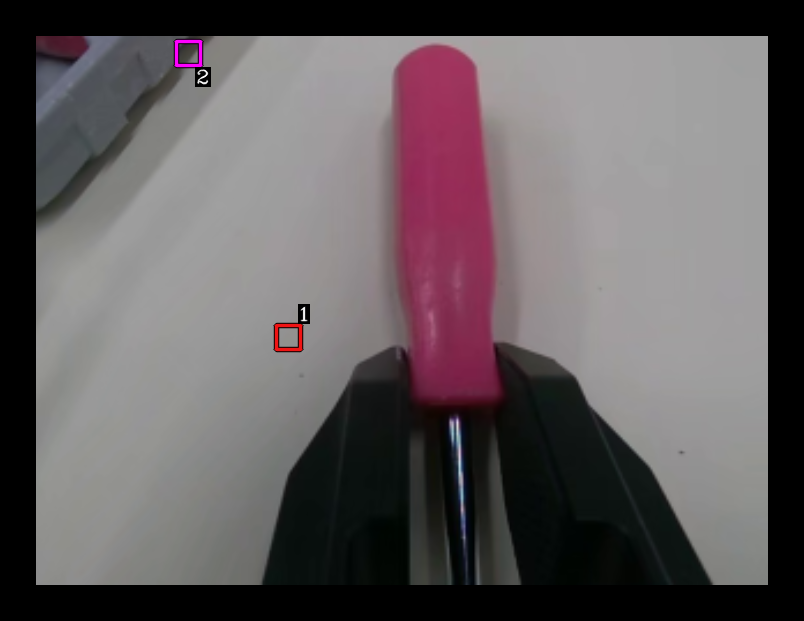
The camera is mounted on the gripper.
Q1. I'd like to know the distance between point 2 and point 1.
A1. Roughly 95 millimetres.

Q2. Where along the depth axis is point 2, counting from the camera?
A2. Roughly 143 millimetres.

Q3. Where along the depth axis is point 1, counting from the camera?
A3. Roughly 103 millimetres.

